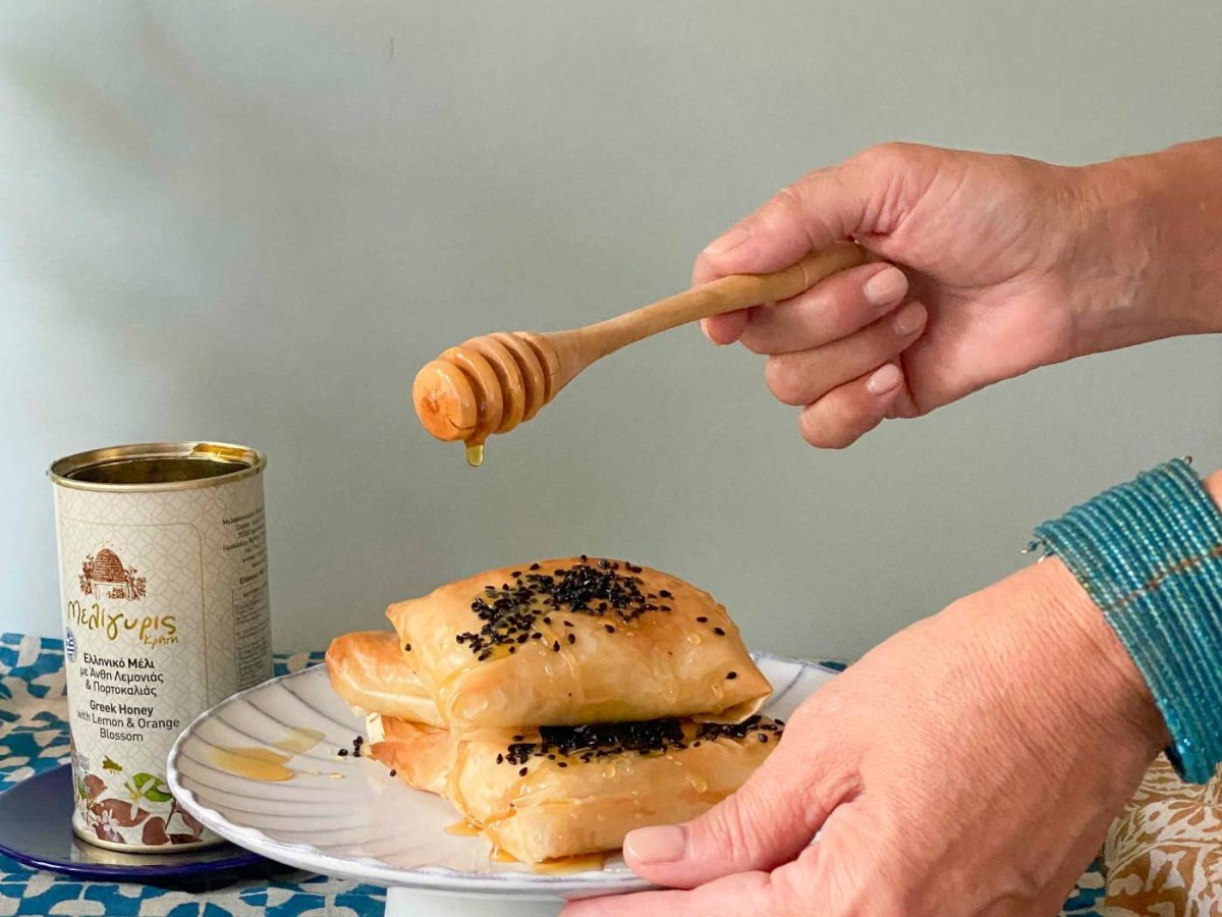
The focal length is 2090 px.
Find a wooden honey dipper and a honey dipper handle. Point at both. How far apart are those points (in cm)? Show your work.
Wooden honey dipper: pixel (555, 360), depth: about 60.5 cm
Honey dipper handle: pixel (709, 301), depth: about 68.1 cm
Gap across the image: about 5.3 cm
Depth gap = 68.1 - 60.5 = 7.6 cm
Straight-line distance = sqrt(gap across the image^2 + depth gap^2) = sqrt(5.3^2 + 7.6^2) = 9.3 cm
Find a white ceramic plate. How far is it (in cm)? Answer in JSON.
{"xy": [368, 796], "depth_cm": 67.2}
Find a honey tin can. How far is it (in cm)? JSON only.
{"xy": [155, 618], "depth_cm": 71.1}
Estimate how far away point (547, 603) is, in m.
0.709
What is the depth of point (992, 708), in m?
0.555
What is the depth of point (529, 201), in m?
0.939
